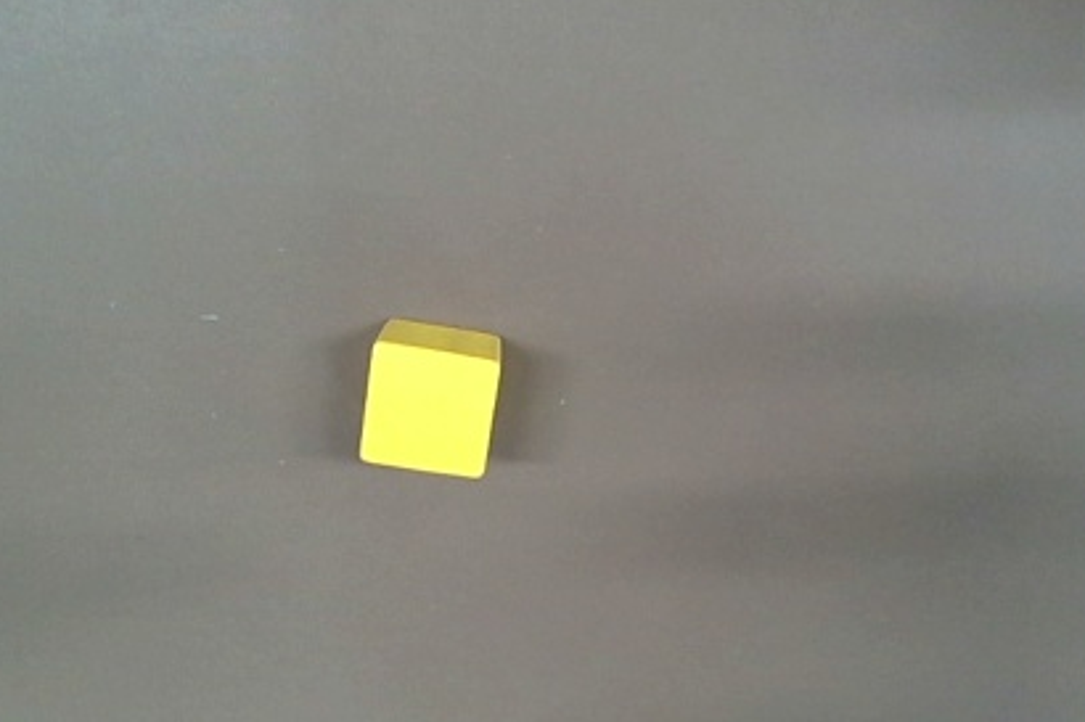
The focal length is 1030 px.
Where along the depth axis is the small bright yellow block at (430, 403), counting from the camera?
39.5 cm
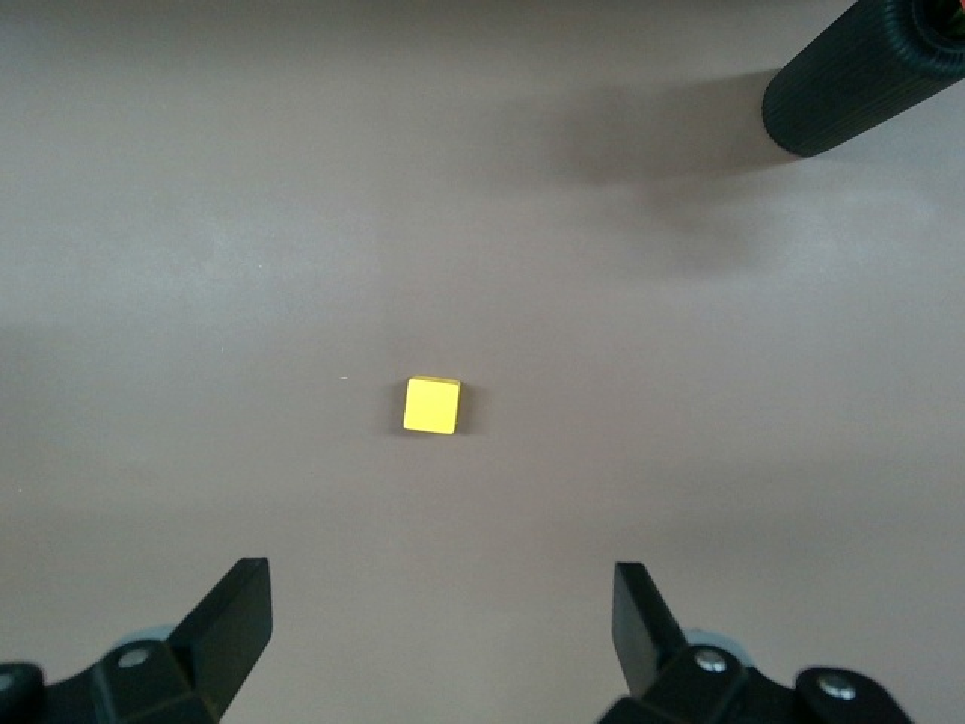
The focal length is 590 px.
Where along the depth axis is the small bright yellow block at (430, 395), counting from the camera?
56.3 cm
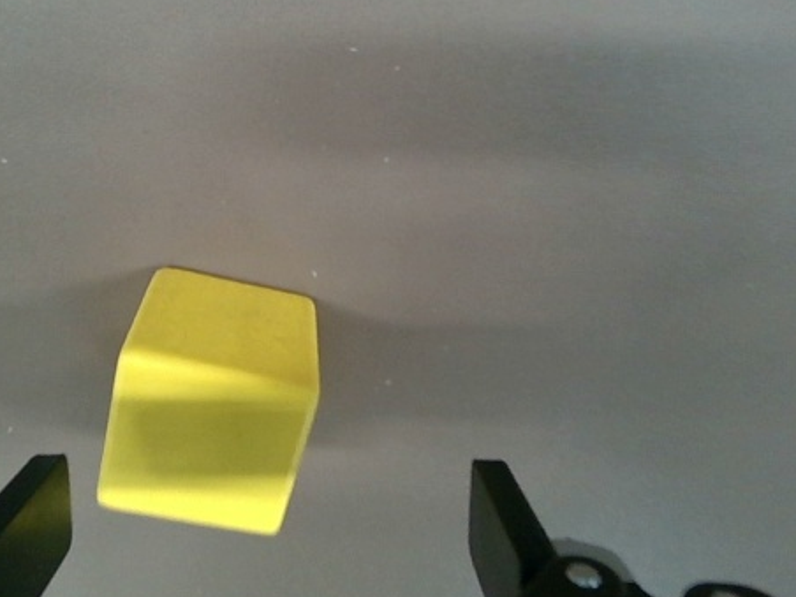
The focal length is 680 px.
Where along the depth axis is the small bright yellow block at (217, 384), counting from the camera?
16.0 cm
